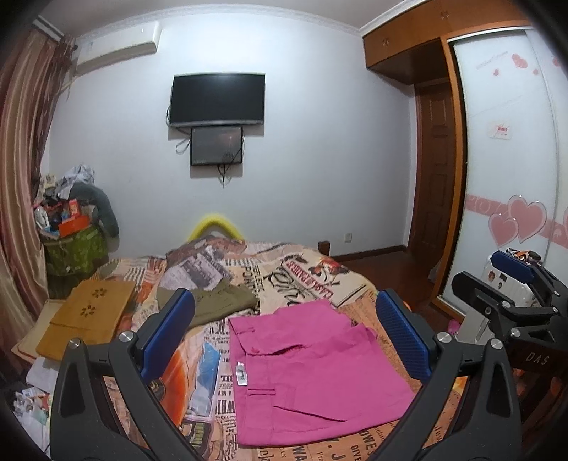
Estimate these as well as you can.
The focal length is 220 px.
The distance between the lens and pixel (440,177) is 1798 millimeters.
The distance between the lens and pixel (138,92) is 1212 millimeters.
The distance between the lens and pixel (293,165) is 1779 millimeters.
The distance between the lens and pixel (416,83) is 1766 millimeters.
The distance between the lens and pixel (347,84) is 1703 millimeters.
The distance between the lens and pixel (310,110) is 1684 millimeters.
